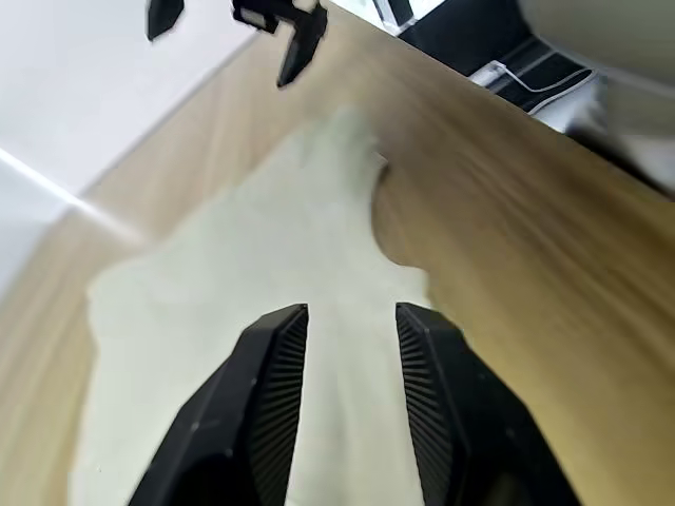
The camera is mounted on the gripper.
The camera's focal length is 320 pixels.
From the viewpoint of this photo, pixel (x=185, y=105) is 71.9 centimeters away.
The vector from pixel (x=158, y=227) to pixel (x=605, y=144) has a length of 44.9 centimeters.
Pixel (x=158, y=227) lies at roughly 41.4 centimeters from the camera.
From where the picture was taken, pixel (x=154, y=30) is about 22.3 centimeters away.
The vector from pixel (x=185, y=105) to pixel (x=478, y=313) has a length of 80.7 centimeters.
